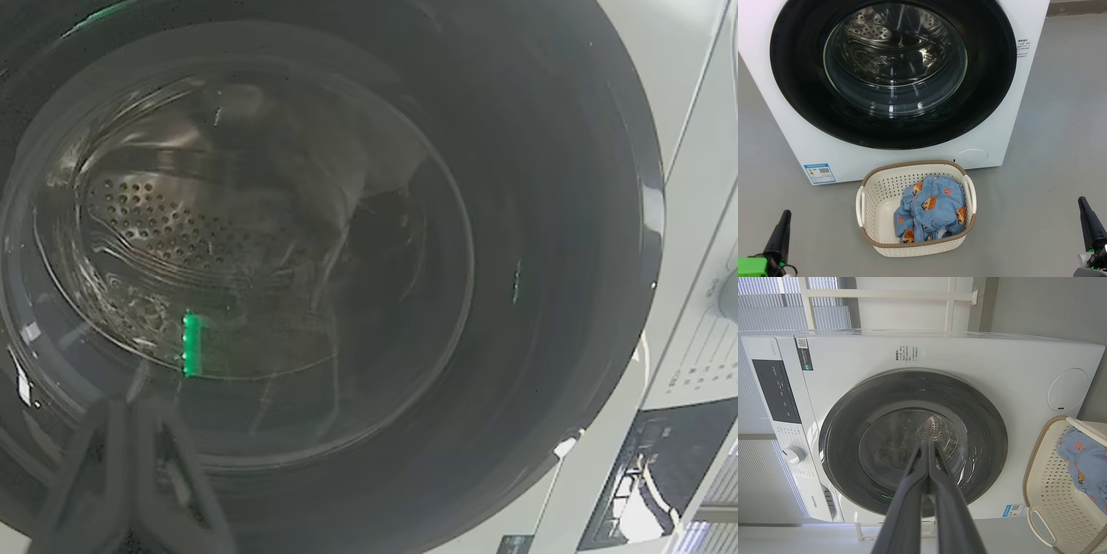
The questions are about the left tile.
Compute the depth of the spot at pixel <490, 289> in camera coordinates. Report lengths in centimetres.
45.0
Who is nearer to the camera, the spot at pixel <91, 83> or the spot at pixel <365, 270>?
spot at pixel <91, 83>
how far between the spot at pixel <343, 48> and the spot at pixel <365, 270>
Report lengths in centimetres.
15.8
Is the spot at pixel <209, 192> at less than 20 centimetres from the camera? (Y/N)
N
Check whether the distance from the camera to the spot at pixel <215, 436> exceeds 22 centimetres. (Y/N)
Y
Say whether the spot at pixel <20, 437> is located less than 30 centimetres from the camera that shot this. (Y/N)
N
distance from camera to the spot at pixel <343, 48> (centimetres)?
36.7
